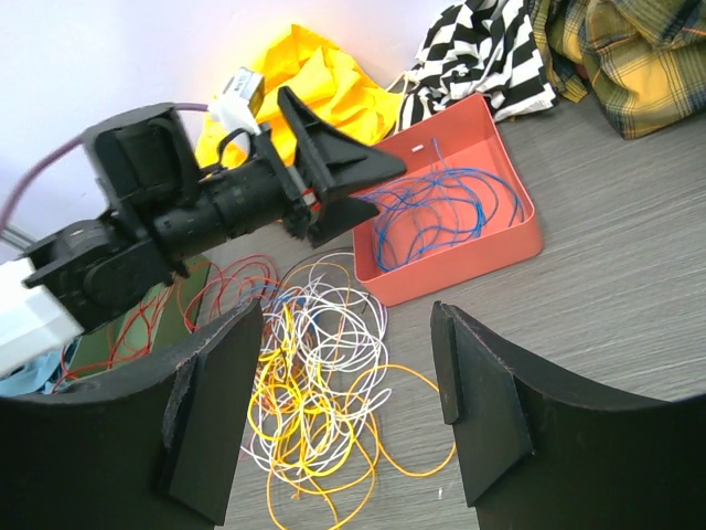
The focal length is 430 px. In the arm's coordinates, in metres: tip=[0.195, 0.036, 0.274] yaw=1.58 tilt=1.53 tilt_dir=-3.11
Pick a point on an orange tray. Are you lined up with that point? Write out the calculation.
Orange tray: pixel (464, 131)
Where the gripper would land, going straight down: (521, 468)
Offset right in the image ~ 0.024 m (measured in the arm's xy plane; from this camera angle, the point appears left of the landing spot)
Offset up in the image ~ 0.375 m
Image right, in the arm's axes = (cos(yaw), sin(yaw)) = (cos(1.58), sin(1.58)) = (-0.009, 1.000)
Image up, in the arm's axes = (-sin(yaw), cos(yaw)) = (-1.000, -0.009)
Move = offset right * image right + offset up * image up = 0.024 * (-0.009, 1.000) + 0.375 * (-1.000, -0.009) = (-0.375, 0.021) m
Target = tip + move = (0.195, 0.036) + (-0.375, 0.021) = (-0.180, 0.057) m
Length of the move = sqrt((-0.375)**2 + 0.021**2) = 0.376 m
Lined up (within 0.02 m)? 0.376 >= 0.02, so no
